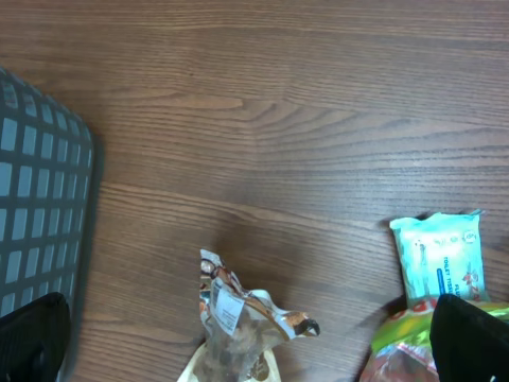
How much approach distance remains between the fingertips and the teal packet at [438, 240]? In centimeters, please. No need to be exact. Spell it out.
Twenty centimetres
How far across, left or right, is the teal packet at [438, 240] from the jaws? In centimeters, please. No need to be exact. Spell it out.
Right by eighteen centimetres
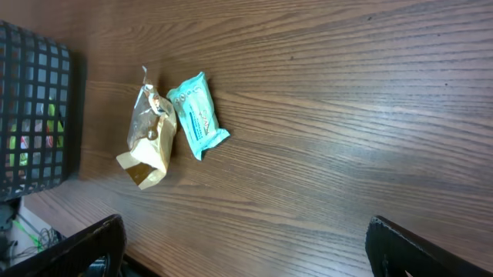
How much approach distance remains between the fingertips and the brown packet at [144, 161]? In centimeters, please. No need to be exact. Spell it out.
Twenty-nine centimetres
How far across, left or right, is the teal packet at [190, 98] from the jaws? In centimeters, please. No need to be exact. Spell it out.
Left by nine centimetres
